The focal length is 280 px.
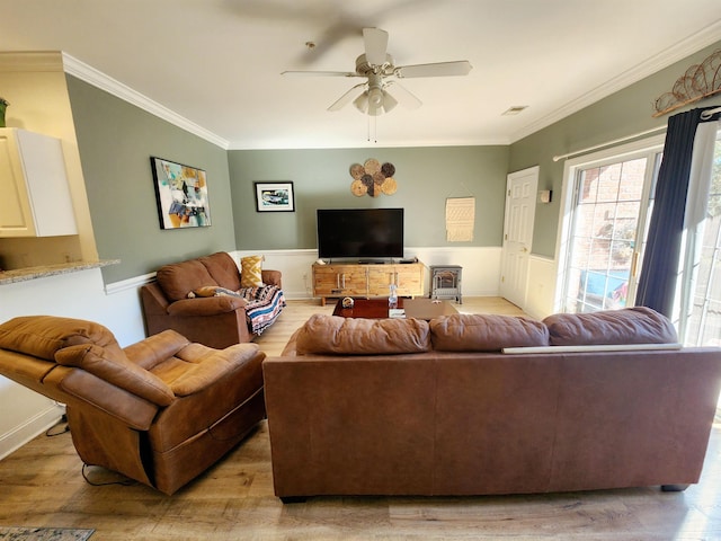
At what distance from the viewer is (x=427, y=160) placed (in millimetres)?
4547

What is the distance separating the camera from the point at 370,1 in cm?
154

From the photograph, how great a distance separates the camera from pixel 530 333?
1235 millimetres

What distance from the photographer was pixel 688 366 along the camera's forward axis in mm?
1208

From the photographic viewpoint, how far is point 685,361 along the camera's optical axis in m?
1.20

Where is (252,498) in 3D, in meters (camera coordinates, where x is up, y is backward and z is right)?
(-1.14, -1.41, -0.54)

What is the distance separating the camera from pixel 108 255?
2.41 m

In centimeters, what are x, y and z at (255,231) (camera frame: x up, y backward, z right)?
(65, -471, -176)

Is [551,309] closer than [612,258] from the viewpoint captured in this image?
No

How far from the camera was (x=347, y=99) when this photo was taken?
2.24m

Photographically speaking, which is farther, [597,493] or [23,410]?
[23,410]

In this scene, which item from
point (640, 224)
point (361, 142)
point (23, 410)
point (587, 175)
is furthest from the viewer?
point (361, 142)

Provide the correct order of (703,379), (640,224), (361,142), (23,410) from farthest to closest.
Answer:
(361,142)
(640,224)
(23,410)
(703,379)

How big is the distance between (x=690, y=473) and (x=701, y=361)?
2.00ft

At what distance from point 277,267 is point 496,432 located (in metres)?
4.15

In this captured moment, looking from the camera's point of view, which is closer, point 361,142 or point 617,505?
point 617,505

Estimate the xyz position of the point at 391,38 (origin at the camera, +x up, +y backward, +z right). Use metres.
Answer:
(1.56, -1.89, 0.21)

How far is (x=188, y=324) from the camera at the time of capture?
2719 mm

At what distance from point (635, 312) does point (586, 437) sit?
0.63 m

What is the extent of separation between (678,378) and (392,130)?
373cm

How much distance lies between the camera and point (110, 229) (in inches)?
95.4

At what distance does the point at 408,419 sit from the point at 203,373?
3.47 ft

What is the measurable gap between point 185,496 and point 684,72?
412 cm
